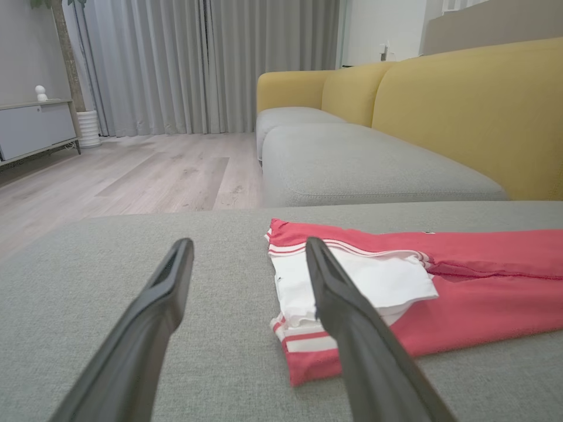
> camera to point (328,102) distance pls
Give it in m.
2.51 m
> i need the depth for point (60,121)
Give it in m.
2.26 m
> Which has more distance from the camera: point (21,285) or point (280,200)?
point (280,200)
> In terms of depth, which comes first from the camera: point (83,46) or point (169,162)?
point (169,162)
